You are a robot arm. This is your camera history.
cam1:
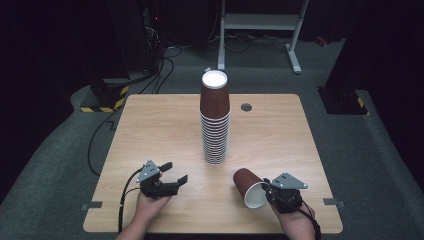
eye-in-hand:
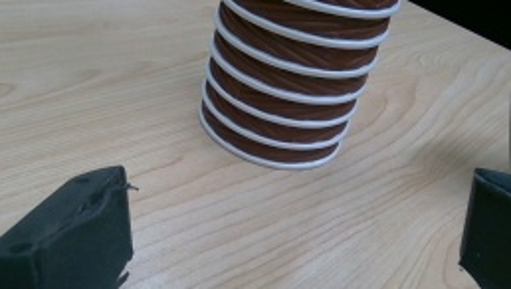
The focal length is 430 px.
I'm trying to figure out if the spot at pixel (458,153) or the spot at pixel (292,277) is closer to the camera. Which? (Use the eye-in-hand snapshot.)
the spot at pixel (292,277)

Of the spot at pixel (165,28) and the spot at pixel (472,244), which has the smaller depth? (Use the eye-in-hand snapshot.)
the spot at pixel (472,244)

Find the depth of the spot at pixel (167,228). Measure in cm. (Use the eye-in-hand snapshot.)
18.3 centimeters

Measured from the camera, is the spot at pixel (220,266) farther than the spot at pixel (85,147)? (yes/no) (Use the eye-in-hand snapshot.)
no

